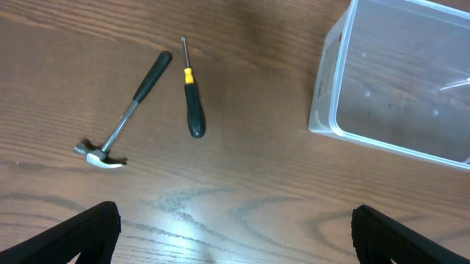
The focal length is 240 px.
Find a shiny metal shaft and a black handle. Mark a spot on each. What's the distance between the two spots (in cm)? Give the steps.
Shiny metal shaft: at (106, 146), depth: about 32.5 cm
Black handle: at (162, 62), depth: about 33.9 cm
Difference across the image: about 13.9 cm
Depth difference = 33.9 - 32.5 = 1.4 cm
Straight-line distance = sqrt(difference across the image^2 + depth difference^2) = sqrt(13.9^2 + 1.4^2) = 14.0 cm
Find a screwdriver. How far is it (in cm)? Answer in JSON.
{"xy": [196, 118], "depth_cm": 33.1}
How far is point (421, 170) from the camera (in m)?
0.373
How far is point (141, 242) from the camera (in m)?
0.324
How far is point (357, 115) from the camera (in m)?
0.368
